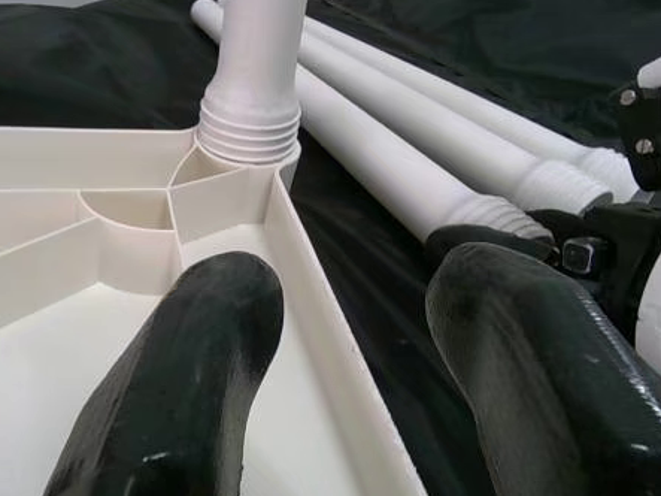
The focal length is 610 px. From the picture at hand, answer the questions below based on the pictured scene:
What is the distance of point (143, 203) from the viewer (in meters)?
0.254

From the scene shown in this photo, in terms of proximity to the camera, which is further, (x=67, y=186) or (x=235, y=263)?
(x=67, y=186)

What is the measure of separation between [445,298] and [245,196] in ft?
0.622

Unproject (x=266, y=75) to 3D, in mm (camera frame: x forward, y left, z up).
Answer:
(255, 27, 73)

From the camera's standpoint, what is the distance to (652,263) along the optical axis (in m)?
0.216

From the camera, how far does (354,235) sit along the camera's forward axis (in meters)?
0.322

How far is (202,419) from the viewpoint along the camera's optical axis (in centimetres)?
6.0

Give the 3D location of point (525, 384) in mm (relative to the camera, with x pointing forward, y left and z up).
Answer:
(69, -22, -15)

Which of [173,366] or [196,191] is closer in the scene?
[173,366]

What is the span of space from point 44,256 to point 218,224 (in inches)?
3.05

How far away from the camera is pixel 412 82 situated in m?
0.431

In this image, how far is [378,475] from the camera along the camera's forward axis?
181 mm

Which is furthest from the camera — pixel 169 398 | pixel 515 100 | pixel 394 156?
pixel 515 100

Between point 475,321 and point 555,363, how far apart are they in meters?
0.021

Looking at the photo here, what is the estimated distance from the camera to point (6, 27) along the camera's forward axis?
1.409 ft

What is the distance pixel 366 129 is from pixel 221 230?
12.9 cm

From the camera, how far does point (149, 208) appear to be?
256mm

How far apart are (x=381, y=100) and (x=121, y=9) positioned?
0.864 feet

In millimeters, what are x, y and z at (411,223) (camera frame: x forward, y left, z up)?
(322, -42, 13)

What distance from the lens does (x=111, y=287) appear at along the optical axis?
23.4 centimetres

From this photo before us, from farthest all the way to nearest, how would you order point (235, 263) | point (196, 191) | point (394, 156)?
point (394, 156)
point (196, 191)
point (235, 263)

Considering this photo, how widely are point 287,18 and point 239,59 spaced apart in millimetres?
26

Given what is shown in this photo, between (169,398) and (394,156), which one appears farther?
(394,156)
